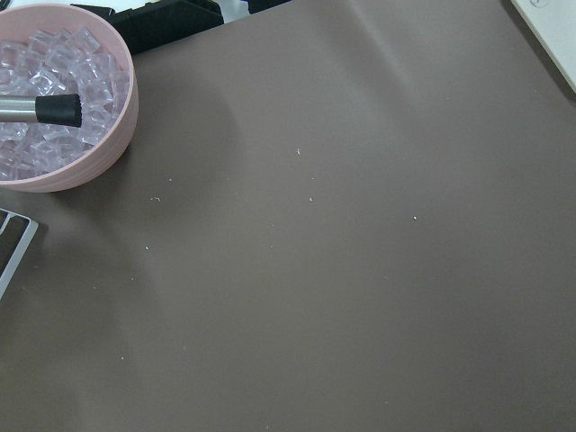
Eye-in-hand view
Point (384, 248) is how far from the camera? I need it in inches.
17.3 in
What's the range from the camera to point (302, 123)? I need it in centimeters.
48.5 cm
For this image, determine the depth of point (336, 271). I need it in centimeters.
43.2 cm
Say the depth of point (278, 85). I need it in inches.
19.8 in
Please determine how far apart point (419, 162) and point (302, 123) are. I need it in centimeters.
14.0 cm
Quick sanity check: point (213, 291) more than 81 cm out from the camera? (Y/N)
N
